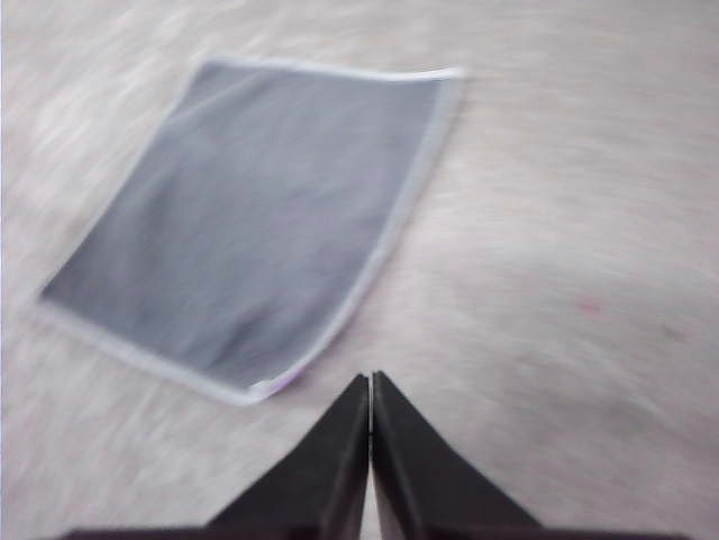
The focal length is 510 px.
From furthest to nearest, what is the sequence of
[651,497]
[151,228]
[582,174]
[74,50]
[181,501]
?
1. [74,50]
2. [151,228]
3. [582,174]
4. [181,501]
5. [651,497]

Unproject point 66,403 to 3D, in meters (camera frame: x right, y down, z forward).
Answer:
(-0.182, 0.081, 0.308)

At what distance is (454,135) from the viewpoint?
0.325 metres

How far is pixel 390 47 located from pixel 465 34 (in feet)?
0.181

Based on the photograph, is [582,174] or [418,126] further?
[418,126]

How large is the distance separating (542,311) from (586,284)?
2.7 centimetres

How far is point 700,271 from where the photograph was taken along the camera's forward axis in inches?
9.69

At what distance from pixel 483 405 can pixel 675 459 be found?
8.1 cm

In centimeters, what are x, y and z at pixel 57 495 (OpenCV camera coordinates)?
(-17.2, 12.6, 28.1)

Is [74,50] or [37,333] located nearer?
[37,333]

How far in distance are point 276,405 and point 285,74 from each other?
0.256 meters

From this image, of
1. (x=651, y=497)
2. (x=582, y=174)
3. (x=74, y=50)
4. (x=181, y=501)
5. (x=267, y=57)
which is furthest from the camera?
(x=74, y=50)

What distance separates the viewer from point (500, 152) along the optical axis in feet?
1.015

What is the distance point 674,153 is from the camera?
27.8 cm

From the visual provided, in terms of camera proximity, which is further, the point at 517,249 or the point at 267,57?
the point at 267,57

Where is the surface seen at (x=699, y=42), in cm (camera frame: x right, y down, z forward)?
(20.0, -13.7, 30.7)

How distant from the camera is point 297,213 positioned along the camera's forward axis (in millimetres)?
328

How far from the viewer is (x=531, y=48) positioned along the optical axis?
34.1cm

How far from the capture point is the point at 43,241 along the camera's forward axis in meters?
0.380

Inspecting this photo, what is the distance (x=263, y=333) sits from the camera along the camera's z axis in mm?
292

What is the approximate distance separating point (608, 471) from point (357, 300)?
0.146m

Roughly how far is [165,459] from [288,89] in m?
0.268

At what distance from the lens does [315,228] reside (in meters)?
0.318
